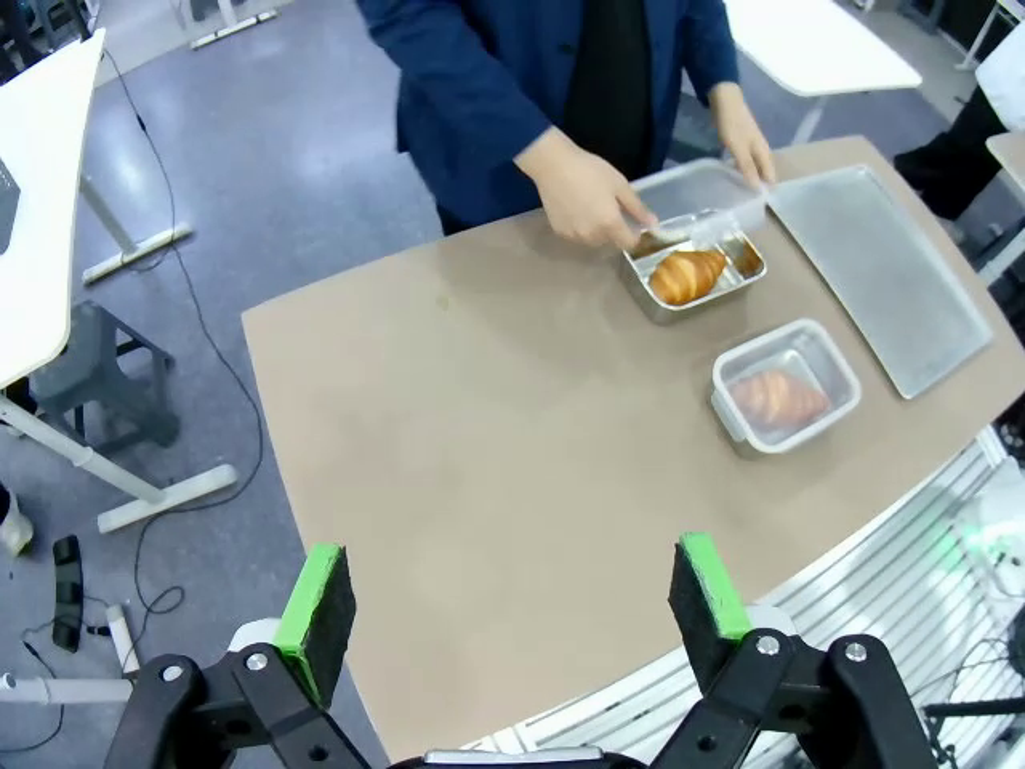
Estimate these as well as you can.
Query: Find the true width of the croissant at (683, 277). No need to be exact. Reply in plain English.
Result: A gripper closing on the croissant at (683, 277) needs an opening of about 69 mm.
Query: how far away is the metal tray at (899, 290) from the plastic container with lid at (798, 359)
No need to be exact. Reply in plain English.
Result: The estimated distance from the metal tray at (899, 290) to the plastic container with lid at (798, 359) is 286 mm.
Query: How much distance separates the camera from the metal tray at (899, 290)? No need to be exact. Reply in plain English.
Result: The metal tray at (899, 290) appears at a camera distance of 794 mm.
